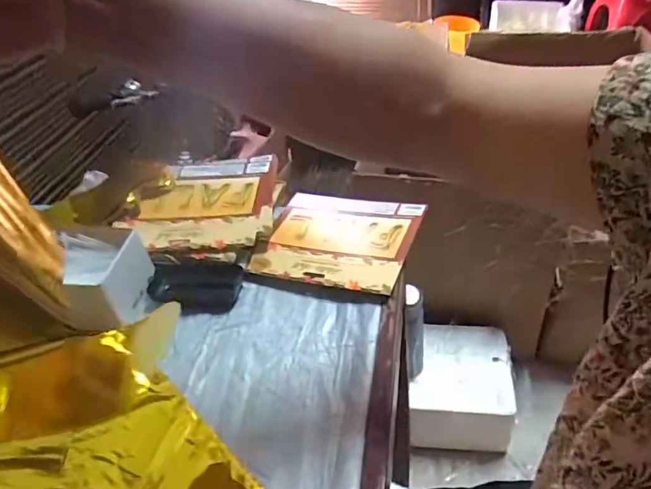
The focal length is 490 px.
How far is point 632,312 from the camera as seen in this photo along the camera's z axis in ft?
0.840

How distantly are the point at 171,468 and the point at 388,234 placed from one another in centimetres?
33.7

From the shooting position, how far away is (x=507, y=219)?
40.87 inches

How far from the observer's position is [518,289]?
1107 millimetres

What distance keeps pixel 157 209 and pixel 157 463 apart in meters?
0.328

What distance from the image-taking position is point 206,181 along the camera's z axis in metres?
0.685

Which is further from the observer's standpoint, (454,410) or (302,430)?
(454,410)

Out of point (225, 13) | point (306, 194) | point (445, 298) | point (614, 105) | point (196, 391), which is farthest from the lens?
point (445, 298)

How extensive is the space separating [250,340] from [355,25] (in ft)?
1.148

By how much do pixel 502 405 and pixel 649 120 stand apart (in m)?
0.925

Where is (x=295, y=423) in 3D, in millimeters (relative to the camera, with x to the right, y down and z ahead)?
(-27, 165, 453)

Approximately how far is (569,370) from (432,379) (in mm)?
384

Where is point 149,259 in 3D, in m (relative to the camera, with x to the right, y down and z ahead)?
(-0.211, 0.019, 0.598)

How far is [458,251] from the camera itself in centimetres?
109.3

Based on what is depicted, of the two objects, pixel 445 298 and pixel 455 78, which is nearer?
pixel 455 78

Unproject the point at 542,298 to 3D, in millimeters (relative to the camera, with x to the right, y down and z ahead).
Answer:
(497, 123, 1099)

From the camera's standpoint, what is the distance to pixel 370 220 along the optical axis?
0.628 m

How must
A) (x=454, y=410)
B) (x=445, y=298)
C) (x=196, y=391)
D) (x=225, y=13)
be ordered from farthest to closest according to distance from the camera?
(x=445, y=298)
(x=454, y=410)
(x=196, y=391)
(x=225, y=13)

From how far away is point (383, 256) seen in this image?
570 mm

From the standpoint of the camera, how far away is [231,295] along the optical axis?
0.577 m

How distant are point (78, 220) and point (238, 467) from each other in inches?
19.74

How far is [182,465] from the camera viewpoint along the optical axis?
0.440 metres

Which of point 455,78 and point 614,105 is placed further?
point 455,78
